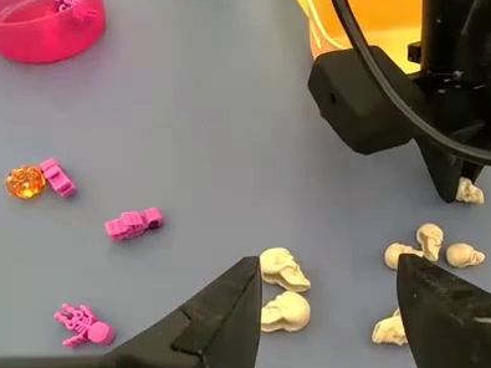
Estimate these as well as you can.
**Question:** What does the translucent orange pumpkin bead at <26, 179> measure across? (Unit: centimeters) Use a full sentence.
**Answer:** The real-world width of the translucent orange pumpkin bead at <26, 179> is close to 2.6 centimeters.

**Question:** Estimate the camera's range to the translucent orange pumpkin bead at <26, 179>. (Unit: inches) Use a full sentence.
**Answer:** Relative to the camera, the translucent orange pumpkin bead at <26, 179> sits at a depth of 10.7 inches.

